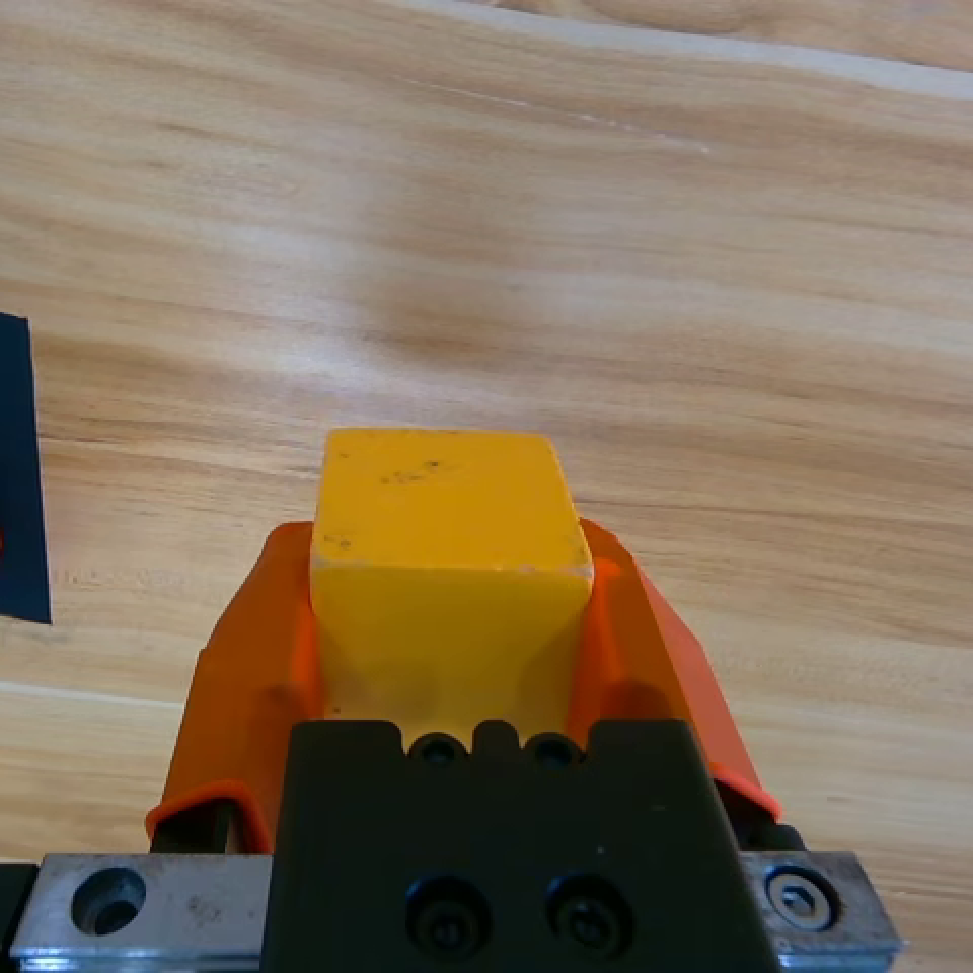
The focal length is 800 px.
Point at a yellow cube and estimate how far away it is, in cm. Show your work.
Location: (453, 572)
Endpoints: (313, 586), (590, 586)
Size in the image = 590 − 313 = 277 px
Real size ≈ 3.9 cm
Distance = focal length × real size ÷ size in the image = 800 × 3.9 ÷ 277 = 11.3 cm
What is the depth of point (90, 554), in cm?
24.7
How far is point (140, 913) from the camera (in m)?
0.07
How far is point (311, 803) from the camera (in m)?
0.07
